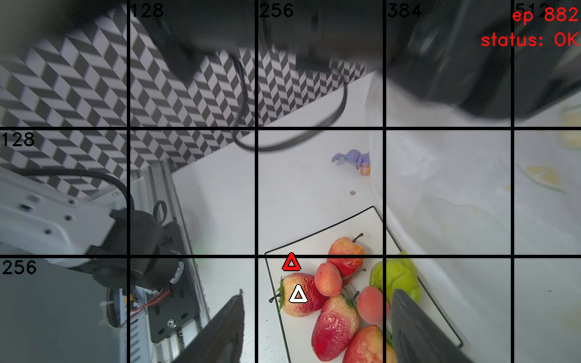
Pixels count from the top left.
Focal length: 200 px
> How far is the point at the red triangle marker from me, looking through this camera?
About 13.9 in.
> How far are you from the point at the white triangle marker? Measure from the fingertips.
About 7.9 in.
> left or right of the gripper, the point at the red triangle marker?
Left.
